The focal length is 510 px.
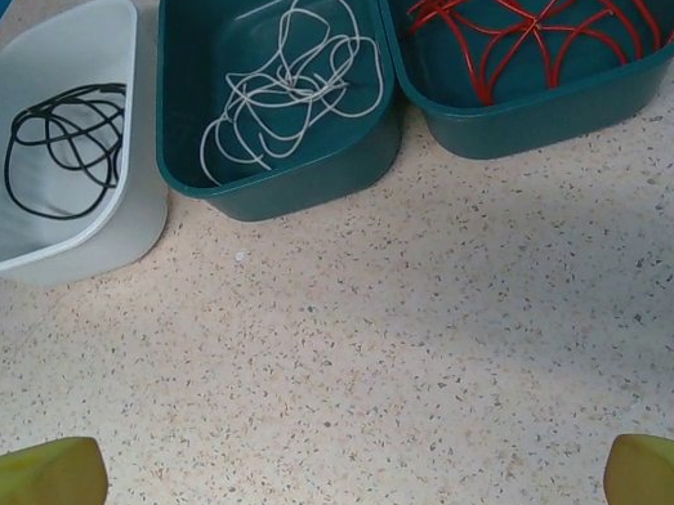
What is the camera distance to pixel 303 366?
31.4 cm

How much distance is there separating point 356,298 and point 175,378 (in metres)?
0.136

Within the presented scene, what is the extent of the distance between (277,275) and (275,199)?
54mm

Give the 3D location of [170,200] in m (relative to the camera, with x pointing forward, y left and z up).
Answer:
(0.404, 0.132, 0.041)

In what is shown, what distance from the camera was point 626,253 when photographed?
279 millimetres

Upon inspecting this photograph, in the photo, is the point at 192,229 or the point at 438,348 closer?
the point at 438,348

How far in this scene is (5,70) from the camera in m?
0.447

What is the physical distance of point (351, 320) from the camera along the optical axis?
0.316 m

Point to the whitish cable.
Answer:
(286, 90)

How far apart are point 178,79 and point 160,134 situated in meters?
0.069

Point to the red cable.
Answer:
(538,14)

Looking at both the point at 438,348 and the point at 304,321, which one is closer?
the point at 438,348

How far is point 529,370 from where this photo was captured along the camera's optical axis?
0.886 feet

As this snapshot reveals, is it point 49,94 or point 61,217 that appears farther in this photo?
point 49,94

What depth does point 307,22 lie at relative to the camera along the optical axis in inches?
17.16

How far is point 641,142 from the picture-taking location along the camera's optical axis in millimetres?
302

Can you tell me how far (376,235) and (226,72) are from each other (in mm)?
216

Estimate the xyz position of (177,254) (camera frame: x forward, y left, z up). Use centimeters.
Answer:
(38.5, 12.1, -0.2)

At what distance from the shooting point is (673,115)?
11.91 inches
